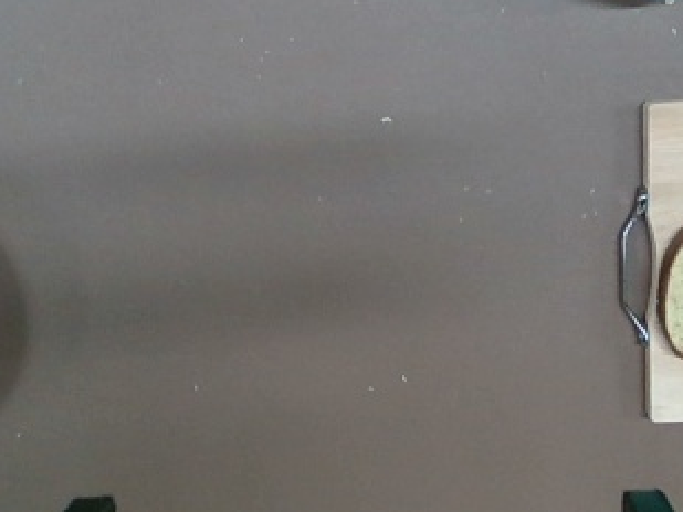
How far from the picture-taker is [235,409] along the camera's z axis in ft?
2.188

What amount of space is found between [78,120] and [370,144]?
20.6 cm

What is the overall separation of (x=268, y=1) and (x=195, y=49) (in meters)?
0.061

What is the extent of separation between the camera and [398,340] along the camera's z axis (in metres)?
0.637

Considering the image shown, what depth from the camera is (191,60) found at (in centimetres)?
59.6

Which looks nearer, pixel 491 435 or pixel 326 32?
pixel 326 32

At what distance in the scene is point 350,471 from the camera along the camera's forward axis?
26.40 inches

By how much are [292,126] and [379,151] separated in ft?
0.205

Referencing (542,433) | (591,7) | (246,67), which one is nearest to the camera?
(591,7)

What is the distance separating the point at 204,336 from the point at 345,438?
0.131m

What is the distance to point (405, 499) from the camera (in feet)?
2.205

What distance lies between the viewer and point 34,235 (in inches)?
25.46

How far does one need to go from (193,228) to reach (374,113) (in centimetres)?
15.6

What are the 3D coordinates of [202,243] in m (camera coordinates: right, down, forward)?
(-0.099, -0.010, 0.633)

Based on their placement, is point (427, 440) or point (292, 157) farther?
point (427, 440)

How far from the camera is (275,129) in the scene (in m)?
0.602

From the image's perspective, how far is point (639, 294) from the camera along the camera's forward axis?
60.4cm

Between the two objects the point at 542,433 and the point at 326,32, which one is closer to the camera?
the point at 326,32

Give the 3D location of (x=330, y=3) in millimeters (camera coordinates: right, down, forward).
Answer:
(-7, -172, 574)

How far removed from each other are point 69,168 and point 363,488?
0.324 meters

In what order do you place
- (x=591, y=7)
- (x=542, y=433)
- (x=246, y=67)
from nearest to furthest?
1. (x=591, y=7)
2. (x=246, y=67)
3. (x=542, y=433)

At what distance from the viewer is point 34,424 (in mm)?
690

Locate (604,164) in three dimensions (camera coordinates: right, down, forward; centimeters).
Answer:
(18.5, -6.4, 58.4)
